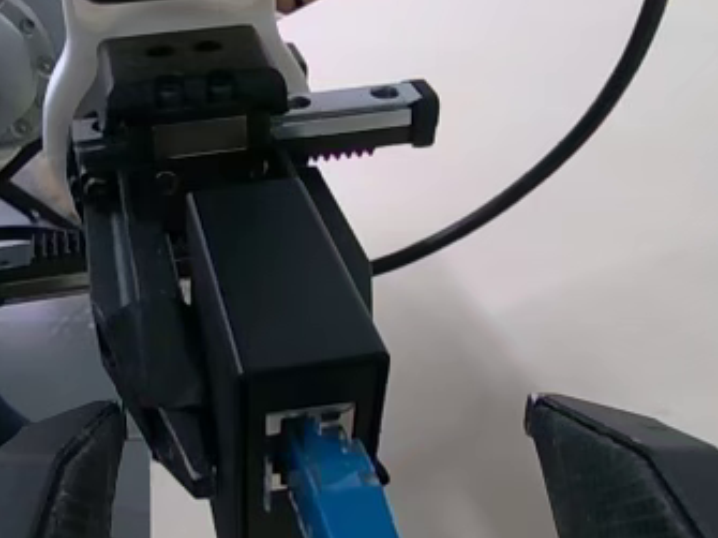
Please determine how far apart the point at column 290, row 84 and the point at column 316, row 258 are. I need it in m.
=> 0.070
I want the one farther from the camera, the point at column 82, row 63 or the point at column 249, row 187.
=> point at column 82, row 63
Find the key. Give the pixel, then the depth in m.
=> No key in this image
